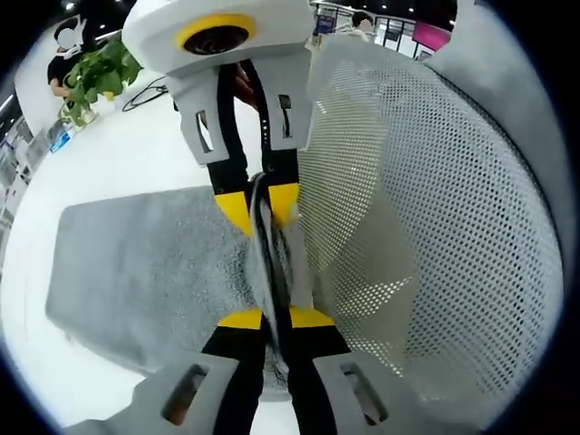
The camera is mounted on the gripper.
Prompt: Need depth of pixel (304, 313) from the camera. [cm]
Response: The camera is 9.8 cm from pixel (304, 313).

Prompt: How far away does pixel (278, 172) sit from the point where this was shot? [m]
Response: I'd estimate 0.120 m.

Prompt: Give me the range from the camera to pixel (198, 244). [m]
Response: Approximately 0.156 m.

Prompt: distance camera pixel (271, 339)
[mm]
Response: That's 92 mm.

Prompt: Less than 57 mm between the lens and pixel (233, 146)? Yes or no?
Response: No.

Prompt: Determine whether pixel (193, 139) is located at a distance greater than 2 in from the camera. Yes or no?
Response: Yes.

